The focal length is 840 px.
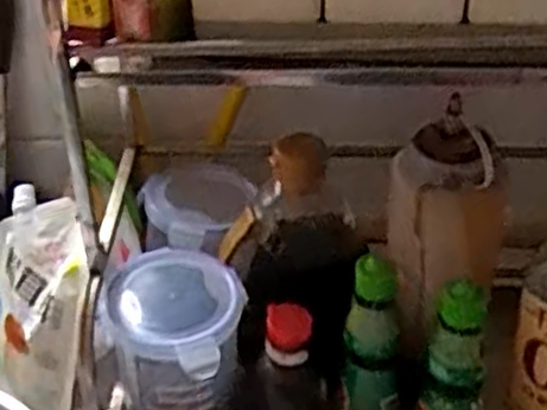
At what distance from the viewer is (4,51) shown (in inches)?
28.23

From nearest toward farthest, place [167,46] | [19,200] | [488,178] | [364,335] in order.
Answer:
[167,46], [488,178], [364,335], [19,200]

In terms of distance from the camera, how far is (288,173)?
2.042 feet

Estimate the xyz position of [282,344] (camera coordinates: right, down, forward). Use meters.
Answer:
(0.005, 0.099, 0.617)

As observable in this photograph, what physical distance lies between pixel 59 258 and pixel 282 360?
195mm

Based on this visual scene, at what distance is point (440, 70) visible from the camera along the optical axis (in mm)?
508

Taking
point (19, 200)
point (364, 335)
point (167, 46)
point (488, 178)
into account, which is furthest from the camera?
point (19, 200)

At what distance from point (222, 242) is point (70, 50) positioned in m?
0.217

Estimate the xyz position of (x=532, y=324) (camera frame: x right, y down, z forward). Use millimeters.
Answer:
(177, 82, 623)

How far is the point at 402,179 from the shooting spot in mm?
600

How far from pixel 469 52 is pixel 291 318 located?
228 millimetres

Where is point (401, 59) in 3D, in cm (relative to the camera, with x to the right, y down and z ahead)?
(7.4, -8.5, 50.3)

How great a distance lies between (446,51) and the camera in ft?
1.642

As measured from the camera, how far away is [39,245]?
0.682m

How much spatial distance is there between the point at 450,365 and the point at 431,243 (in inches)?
3.32

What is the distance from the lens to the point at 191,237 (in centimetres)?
67.0

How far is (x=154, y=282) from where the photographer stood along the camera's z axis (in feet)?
2.135

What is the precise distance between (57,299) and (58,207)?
8.2cm

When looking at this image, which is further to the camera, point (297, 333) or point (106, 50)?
point (297, 333)

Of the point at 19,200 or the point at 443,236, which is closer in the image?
the point at 443,236

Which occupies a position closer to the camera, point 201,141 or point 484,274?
point 484,274

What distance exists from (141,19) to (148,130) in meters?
0.233

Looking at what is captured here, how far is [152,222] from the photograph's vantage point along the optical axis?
2.268 feet
